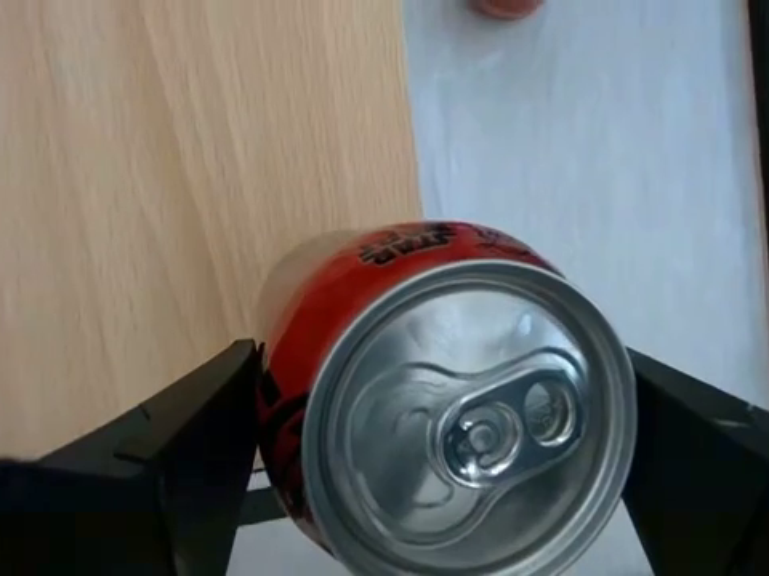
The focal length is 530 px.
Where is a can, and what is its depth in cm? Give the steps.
Position in the image: (449, 384)
Edge pixels: (258, 398), (635, 398)
Apparent span = 635 - 258 = 377 px
Real span ~ 6.1 cm
Distance from the camera = focal length * real span / apparent span = 530 * 6.1 / 377 = 8.6 cm
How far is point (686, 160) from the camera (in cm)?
38.5
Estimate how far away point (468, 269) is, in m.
0.08
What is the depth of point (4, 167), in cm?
18.3
